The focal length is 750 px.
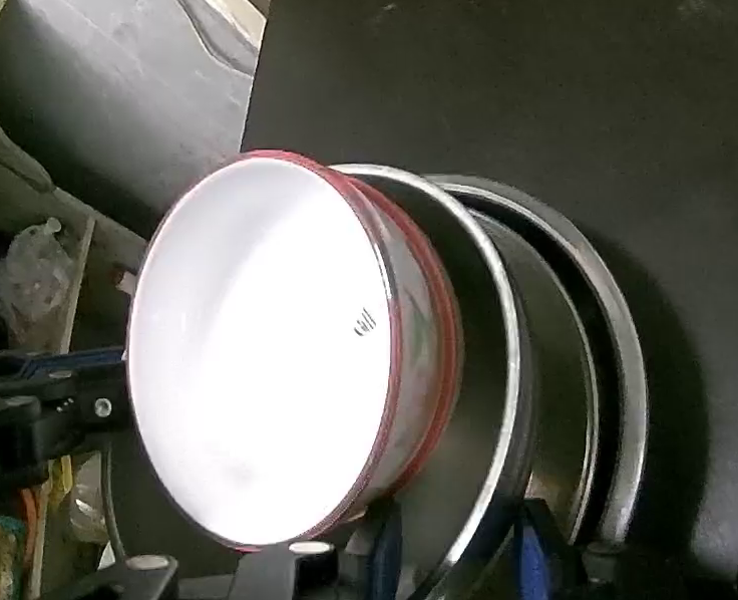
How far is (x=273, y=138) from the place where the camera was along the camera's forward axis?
0.371m

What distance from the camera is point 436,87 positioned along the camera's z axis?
12.62 inches

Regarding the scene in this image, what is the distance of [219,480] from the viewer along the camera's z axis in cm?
15.1

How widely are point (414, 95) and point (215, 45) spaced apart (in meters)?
0.817

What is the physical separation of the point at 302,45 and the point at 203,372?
278 millimetres

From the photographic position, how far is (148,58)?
106.5cm

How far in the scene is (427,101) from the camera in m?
0.320

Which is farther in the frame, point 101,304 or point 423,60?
point 101,304

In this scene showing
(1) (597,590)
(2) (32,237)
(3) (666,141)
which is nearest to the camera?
(1) (597,590)

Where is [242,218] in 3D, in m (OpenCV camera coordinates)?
(-0.027, -0.017, 0.156)

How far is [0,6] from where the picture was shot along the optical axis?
3.006ft

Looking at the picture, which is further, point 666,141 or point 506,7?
point 506,7

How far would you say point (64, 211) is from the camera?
1.200 meters

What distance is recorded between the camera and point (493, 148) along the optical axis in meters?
0.287

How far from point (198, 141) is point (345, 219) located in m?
1.167

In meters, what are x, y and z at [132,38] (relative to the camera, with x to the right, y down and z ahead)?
(-0.360, -0.388, 1.026)

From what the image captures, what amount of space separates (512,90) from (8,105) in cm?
110.4

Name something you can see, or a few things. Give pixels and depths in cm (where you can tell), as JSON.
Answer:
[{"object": "steel plate", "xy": [510, 380]}, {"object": "white red-rimmed bowl", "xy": [275, 352], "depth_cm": 15.8}]
